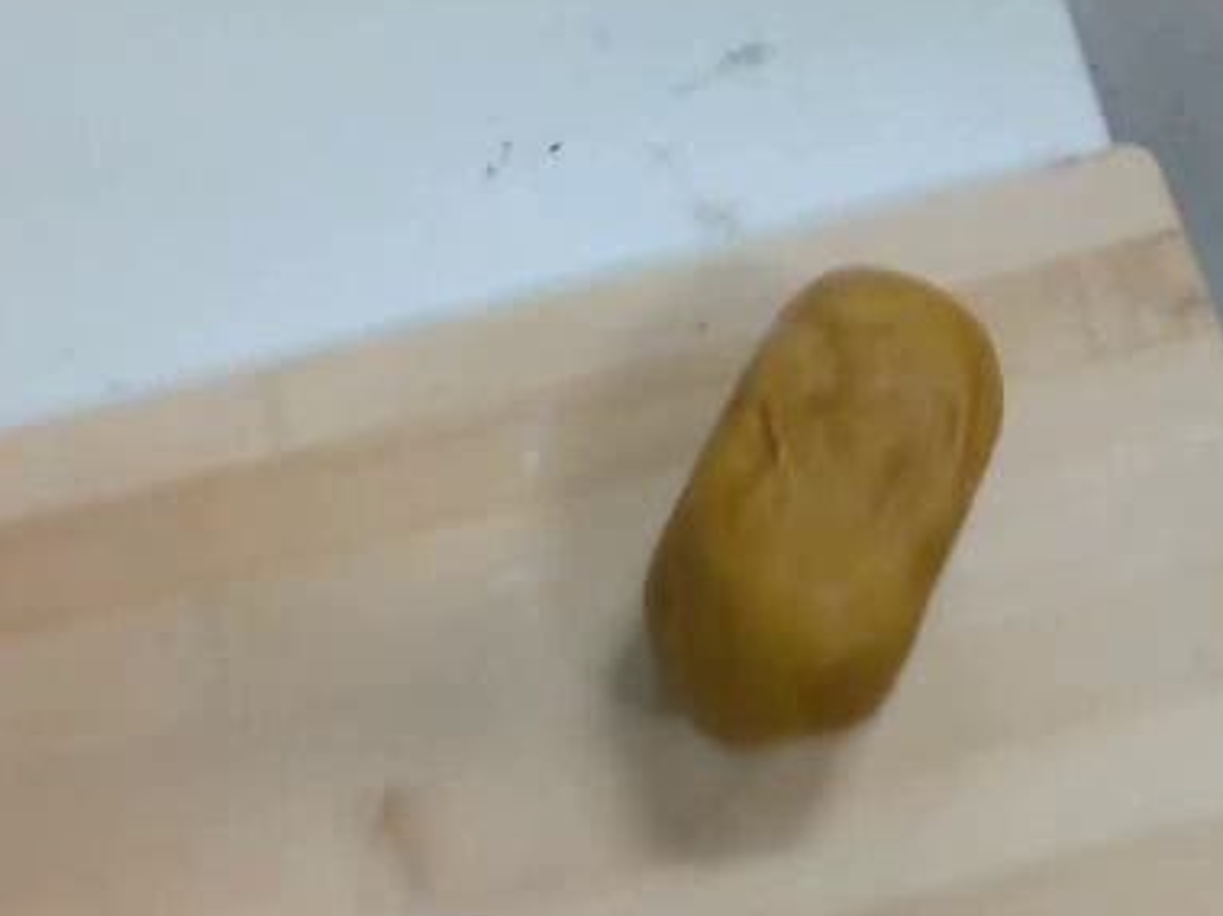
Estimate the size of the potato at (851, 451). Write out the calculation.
Physical size ≈ 9.1 cm
Endpoints: (717, 737), (929, 287)
Size in pixels = √((929 − 717)² + (737 − 287)²) = 497 px
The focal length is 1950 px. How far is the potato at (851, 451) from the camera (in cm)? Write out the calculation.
Distance = focal length × physical size ÷ size in pixels = 1950 × 9.1 ÷ 497 = 35.7 cm
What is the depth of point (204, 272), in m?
0.42
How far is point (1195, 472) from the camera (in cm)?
40.2
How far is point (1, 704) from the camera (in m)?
0.39
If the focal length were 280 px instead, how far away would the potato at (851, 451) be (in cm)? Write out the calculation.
Distance = focal length × physical size ÷ size in pixels = 280 × 9.1 ÷ 497 = 5.1 cm
